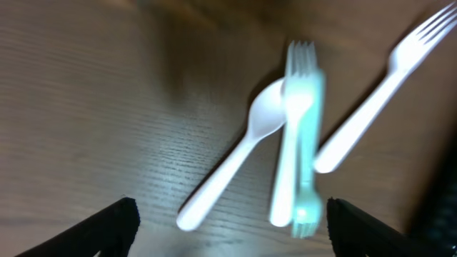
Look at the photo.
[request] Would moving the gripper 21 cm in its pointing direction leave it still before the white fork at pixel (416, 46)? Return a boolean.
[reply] False
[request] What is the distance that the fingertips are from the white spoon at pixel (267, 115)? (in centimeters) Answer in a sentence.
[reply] The gap from the gripper tips to the white spoon at pixel (267, 115) is around 10.7 cm.
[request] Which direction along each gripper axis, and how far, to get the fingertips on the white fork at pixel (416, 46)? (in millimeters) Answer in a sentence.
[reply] You'd move 156 mm to the right, 50 mm up and 132 mm forward.
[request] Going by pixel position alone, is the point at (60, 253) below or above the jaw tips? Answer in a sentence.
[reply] The point at (60, 253) appears below the jaw tips in the shot.
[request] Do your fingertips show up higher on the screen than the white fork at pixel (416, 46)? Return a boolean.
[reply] False.
